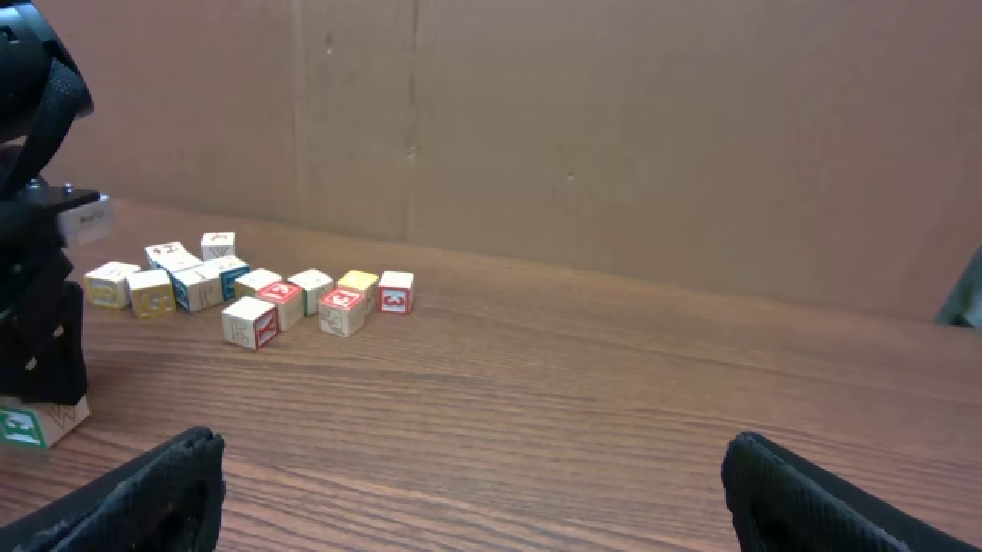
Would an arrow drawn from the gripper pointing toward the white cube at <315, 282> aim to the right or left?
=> left
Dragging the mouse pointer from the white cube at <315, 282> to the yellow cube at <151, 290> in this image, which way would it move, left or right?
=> left
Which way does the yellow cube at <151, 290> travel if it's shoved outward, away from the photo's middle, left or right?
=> left
